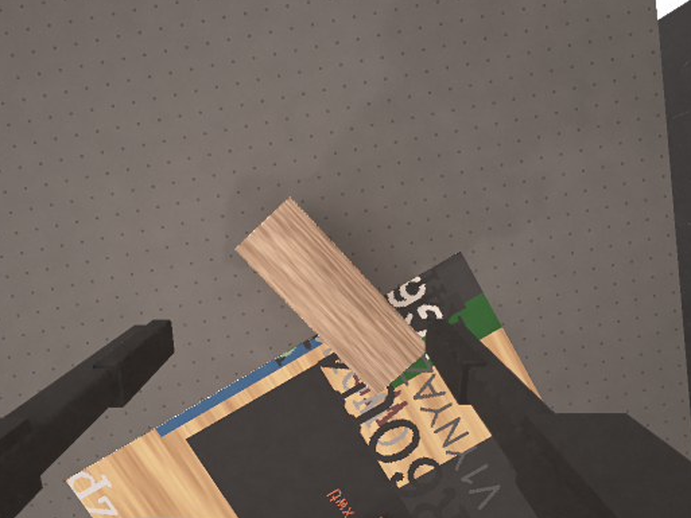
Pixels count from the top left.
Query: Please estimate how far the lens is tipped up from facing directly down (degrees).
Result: About 6°.
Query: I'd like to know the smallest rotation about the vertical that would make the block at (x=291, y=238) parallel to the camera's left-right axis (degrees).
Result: About 47°.
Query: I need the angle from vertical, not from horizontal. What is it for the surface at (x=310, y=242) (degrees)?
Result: About 90°.
